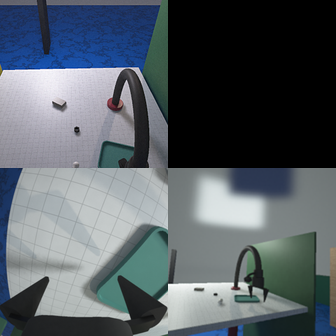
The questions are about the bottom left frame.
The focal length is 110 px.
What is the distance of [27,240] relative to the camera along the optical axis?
0.149m

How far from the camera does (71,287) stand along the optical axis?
0.180 metres

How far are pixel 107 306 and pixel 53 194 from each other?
0.733 feet

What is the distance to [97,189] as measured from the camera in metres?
0.122

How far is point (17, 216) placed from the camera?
5.34 inches

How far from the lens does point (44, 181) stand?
0.386 feet

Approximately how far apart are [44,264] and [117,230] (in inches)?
4.81

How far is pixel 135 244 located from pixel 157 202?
7.5 cm

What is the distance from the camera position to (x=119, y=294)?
18.2 centimetres

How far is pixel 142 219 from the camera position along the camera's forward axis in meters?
0.134

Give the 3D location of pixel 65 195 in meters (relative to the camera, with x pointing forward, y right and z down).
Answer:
(0.126, -0.025, -0.074)

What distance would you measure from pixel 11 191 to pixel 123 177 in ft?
3.526

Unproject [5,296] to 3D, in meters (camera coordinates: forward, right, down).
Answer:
(1.253, -1.224, 0.691)

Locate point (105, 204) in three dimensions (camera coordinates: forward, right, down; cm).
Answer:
(12.9, 2.8, -6.2)

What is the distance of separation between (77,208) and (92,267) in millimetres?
90

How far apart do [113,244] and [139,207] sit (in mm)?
67

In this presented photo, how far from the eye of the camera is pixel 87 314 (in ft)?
0.691

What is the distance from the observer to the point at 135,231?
0.141m
